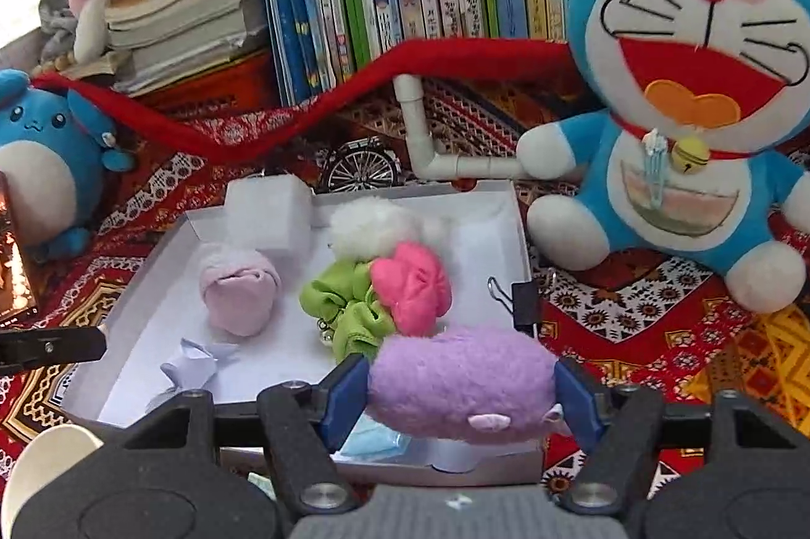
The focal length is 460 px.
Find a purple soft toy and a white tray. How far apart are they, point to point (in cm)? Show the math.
Purple soft toy: at (471, 384), depth ≈ 12.9 cm
White tray: at (158, 312), depth ≈ 31.2 cm
Gap across the image ≈ 24.7 cm
Depth gap = 31.2 − 12.9 = 18.3 cm
Distance = √(gap across the image² + depth gap²) = √(24.7² + 18.3²) = 30.7 cm
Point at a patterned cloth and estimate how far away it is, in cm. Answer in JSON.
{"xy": [649, 317], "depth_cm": 27.1}
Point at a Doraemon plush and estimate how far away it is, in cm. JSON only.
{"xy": [704, 34], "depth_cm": 19.1}
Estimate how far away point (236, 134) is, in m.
0.402
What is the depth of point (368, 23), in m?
0.393
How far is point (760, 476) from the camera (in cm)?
5.2
